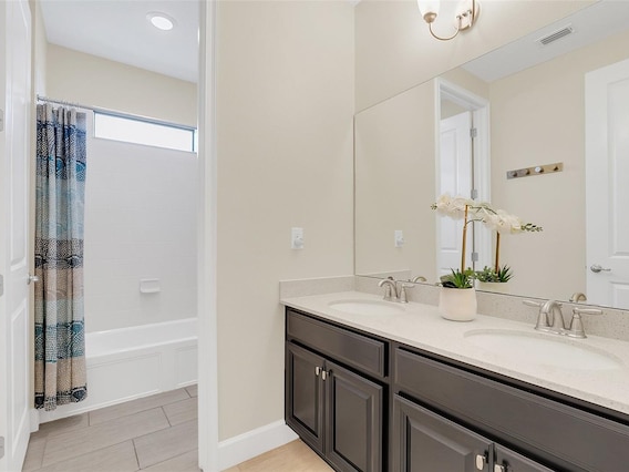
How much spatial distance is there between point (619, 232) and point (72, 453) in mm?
2814

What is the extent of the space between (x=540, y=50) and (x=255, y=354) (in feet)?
6.59

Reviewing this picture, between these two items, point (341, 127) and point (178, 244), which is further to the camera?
point (178, 244)

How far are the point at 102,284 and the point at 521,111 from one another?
3390 mm

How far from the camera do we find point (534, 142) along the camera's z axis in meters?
1.45

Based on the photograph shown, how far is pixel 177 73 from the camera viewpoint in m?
3.45

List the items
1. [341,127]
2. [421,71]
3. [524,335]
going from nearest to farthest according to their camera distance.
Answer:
[524,335] < [421,71] < [341,127]

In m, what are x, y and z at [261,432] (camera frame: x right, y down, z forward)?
(-0.29, 1.10, 1.90)

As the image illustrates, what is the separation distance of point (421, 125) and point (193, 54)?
2325mm

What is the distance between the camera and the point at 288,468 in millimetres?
1775

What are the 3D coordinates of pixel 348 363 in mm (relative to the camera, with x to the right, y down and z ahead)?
(154, 578, 1527)

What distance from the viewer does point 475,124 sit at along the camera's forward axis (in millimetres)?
1671

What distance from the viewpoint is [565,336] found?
121cm

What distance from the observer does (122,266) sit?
3.18 metres

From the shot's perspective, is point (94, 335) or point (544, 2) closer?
point (544, 2)

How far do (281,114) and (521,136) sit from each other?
126cm

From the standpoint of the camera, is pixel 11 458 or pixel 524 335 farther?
pixel 11 458

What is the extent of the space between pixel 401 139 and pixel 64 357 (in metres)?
2.59

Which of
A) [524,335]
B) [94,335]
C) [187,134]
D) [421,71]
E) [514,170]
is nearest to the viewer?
[524,335]

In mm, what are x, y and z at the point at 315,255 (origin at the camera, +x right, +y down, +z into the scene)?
(6, 122, 2131)

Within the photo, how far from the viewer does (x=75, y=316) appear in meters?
2.34

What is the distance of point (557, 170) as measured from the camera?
1367mm

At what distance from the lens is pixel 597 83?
1.27m
